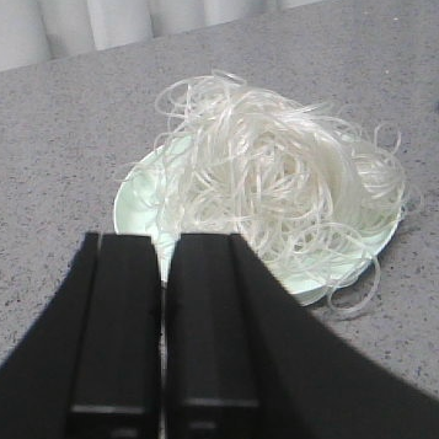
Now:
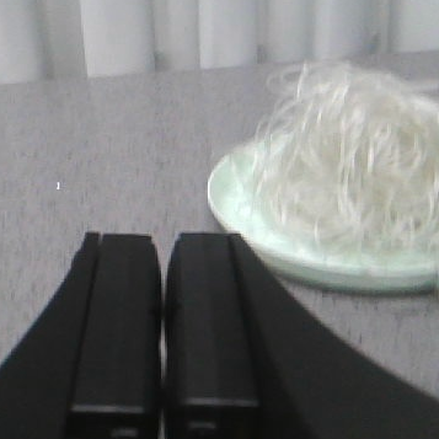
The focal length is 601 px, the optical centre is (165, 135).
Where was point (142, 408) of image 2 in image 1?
on the gripper
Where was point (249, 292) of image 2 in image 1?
on the gripper
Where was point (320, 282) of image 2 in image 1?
hidden
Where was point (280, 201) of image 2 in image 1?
[184, 222]
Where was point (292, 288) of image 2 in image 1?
hidden
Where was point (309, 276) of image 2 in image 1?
hidden
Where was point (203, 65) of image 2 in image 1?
[98, 45]
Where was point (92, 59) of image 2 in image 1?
out of view
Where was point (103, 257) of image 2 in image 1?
on the gripper
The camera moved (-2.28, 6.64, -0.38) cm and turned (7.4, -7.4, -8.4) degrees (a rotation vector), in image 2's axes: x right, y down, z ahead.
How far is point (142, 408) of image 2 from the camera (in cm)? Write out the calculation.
In image 1: it moves with the camera, so can't triangulate
Depth by eye ≈ 7.3 cm
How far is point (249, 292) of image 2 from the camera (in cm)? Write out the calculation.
In image 1: it moves with the camera, so can't triangulate
Depth by eye ≈ 9.1 cm
